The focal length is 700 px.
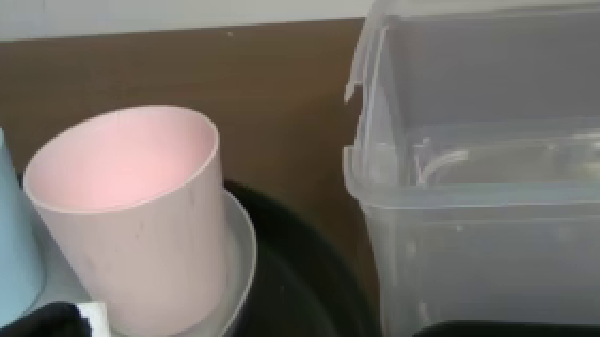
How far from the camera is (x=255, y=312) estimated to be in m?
0.342

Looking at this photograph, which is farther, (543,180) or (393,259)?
(543,180)

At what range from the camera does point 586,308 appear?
0.834 feet

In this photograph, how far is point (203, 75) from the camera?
1.848 feet

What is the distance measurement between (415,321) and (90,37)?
1.599ft

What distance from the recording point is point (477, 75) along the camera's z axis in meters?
0.394

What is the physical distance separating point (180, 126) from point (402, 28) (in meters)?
0.132

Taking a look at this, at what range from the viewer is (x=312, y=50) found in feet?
1.887

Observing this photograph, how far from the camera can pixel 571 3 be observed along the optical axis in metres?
0.358

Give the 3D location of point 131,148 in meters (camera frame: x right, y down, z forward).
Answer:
(-0.073, -0.010, 0.327)

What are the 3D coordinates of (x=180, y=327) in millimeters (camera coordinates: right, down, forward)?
(-49, 68, 322)

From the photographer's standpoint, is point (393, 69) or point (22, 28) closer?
point (393, 69)

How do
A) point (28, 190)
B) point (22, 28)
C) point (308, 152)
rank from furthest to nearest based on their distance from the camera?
point (22, 28), point (308, 152), point (28, 190)

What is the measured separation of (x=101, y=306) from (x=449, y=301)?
14.6cm

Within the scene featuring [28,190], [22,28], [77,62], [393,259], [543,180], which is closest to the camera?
[393,259]

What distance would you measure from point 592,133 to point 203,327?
0.247 meters

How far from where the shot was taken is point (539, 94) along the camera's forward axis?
39.7cm

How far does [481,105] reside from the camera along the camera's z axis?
407 mm

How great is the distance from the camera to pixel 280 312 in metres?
0.337

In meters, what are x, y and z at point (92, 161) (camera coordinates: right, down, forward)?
(-0.088, -0.004, 0.321)

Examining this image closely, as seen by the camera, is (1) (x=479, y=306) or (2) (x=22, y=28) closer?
(1) (x=479, y=306)

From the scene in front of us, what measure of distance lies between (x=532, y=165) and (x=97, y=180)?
0.235m

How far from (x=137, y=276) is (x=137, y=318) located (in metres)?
0.028
